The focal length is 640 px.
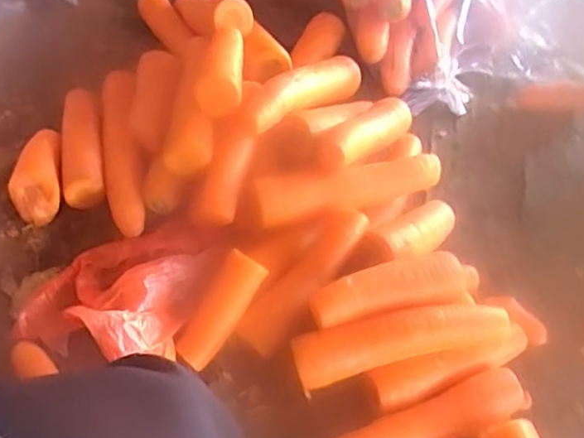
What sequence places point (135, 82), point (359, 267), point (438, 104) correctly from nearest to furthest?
point (359, 267), point (135, 82), point (438, 104)

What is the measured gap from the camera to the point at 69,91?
0.681 metres

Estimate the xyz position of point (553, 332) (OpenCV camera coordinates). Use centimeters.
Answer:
(23.7, 10.3, 59.2)

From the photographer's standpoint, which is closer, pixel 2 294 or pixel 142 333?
pixel 142 333

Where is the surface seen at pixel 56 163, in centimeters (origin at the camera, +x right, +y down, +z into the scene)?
(-22.6, -5.3, 61.3)

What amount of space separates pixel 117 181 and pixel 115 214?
0.108 feet

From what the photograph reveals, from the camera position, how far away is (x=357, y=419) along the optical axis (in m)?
0.513

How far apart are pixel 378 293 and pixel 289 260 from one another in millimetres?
93

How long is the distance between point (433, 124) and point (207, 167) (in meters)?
0.287

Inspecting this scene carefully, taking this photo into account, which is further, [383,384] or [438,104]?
[438,104]

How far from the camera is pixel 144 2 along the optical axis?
0.798 m

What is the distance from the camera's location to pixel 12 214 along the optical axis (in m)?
0.608

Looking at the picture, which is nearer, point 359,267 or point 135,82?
point 359,267

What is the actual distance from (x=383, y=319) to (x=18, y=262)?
329 millimetres

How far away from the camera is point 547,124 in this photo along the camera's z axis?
77.2 cm

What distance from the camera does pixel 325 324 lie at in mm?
514

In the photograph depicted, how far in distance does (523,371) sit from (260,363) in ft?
0.751

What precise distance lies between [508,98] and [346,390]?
44.7 centimetres

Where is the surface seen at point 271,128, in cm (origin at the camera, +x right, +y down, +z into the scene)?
(-1.9, -8.4, 60.1)

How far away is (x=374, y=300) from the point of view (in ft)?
1.698

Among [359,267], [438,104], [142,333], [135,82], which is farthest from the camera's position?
[438,104]

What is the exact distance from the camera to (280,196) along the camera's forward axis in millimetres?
583

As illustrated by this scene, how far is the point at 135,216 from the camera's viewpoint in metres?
0.593
